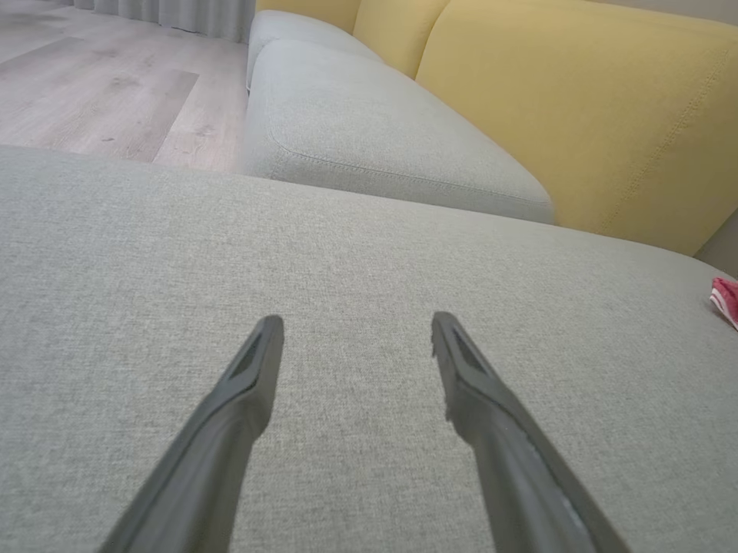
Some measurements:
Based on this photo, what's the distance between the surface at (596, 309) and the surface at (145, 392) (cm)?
about 31.0 centimeters
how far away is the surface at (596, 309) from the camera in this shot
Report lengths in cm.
about 29.8 centimeters
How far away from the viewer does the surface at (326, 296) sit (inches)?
about 8.8 inches
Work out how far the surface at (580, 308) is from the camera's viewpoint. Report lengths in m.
about 0.293 meters
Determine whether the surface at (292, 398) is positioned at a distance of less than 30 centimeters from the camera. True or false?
true
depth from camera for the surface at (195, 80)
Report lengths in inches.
about 73.8 inches
